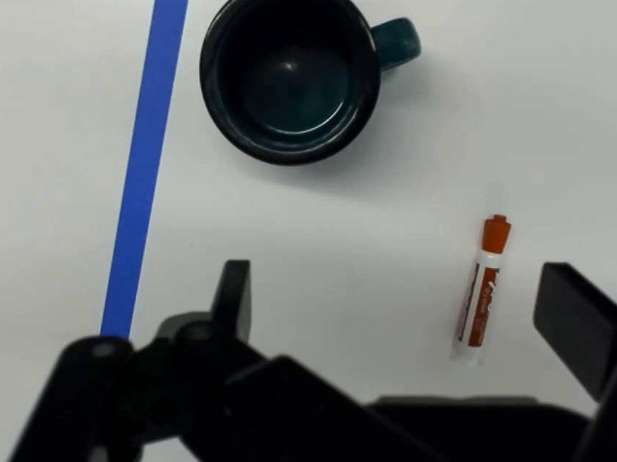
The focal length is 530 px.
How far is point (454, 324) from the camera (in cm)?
42.8
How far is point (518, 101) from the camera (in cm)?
39.0
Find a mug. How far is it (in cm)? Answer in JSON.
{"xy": [291, 76], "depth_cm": 38.3}
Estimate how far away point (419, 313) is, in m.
0.427
